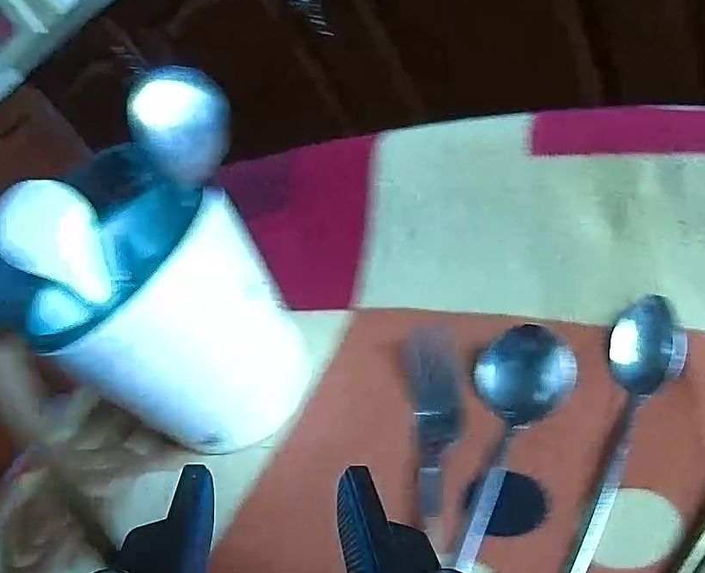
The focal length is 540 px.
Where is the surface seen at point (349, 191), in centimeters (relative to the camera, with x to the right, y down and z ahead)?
(-0.1, -5.9, 32.8)

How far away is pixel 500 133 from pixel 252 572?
0.830ft

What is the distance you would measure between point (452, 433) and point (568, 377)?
0.057 meters

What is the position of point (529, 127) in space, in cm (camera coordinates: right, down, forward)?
(9.5, -8.5, 26.6)

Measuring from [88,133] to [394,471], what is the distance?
1201 millimetres

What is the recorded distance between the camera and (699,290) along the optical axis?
20.5 cm

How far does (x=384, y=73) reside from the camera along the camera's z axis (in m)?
0.736

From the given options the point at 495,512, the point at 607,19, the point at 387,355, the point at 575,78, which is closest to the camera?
the point at 495,512

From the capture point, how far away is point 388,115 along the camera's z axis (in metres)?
0.798

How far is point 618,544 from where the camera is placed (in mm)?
160

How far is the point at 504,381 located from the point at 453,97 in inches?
23.34

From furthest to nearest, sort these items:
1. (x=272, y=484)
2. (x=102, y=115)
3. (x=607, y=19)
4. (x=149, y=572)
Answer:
(x=102, y=115) → (x=607, y=19) → (x=272, y=484) → (x=149, y=572)

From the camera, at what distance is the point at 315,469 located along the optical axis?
0.804 feet

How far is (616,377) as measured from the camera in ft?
0.677

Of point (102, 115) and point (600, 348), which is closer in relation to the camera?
point (600, 348)

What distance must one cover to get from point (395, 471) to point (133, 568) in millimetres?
164

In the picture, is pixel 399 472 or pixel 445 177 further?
pixel 445 177

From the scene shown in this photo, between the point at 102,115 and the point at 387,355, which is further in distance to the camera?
the point at 102,115

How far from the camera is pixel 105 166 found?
271 millimetres

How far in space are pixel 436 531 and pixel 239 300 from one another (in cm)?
13.2

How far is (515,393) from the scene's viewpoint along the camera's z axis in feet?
0.718

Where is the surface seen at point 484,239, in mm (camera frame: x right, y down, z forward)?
(69, -25, 274)

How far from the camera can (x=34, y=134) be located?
1.069 m
